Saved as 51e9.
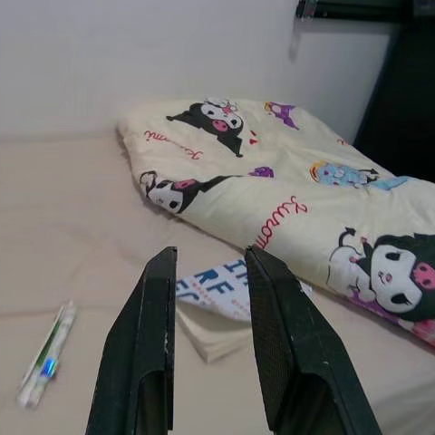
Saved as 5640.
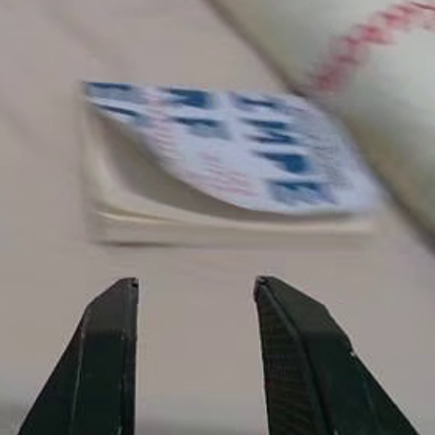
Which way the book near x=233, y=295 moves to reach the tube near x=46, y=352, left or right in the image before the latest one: left.
